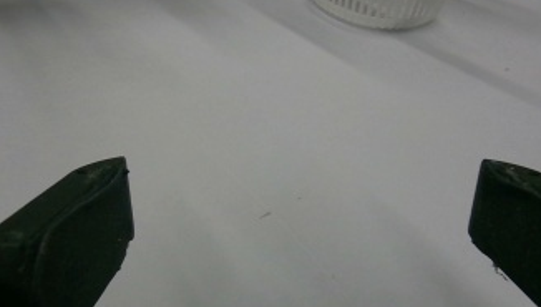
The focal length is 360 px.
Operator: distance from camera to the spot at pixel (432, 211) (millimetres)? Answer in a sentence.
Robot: The estimated depth of the spot at pixel (432, 211) from the camera is 175 millimetres.
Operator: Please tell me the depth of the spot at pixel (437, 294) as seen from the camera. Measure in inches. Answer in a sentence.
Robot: Looking through the camera, the spot at pixel (437, 294) is about 5.7 inches away.
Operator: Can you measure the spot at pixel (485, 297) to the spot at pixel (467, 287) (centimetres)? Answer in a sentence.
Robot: Going straight from the spot at pixel (485, 297) to the spot at pixel (467, 287) covers 0.7 centimetres.
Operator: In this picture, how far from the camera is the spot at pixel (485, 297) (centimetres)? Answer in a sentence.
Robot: The depth of the spot at pixel (485, 297) is 14.5 centimetres.
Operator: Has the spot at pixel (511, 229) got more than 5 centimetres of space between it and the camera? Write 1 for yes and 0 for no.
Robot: 1
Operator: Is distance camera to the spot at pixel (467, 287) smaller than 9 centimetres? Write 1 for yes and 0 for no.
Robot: 0
